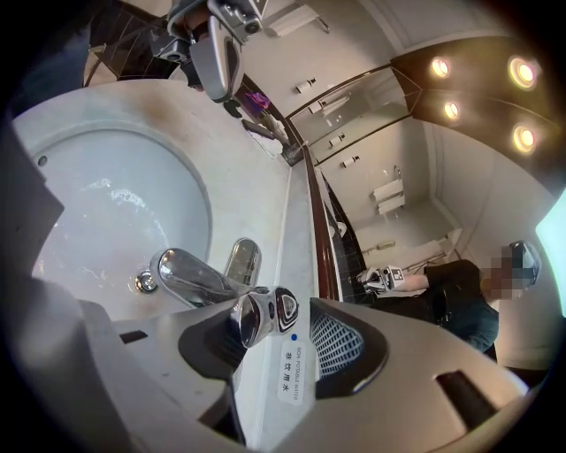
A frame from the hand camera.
Estimate the camera's range to the spot at (239, 261). 22.5 centimeters
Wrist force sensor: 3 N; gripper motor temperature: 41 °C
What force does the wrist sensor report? 3 N
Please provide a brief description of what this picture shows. A wide-angle view from a gripper-mounted camera shows a bathroom counter with a white basin and chrome fixtures, beside a mirror reflecting a person in dark clothing and a cap.
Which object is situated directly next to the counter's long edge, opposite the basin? A large mirror
Of the spot at (263, 201) and the spot at (201, 295), which lies nearer to the camera? the spot at (201, 295)
From the camera's point of view, is the lever at (259, 318) more than 20 centimeters away? True or false? false
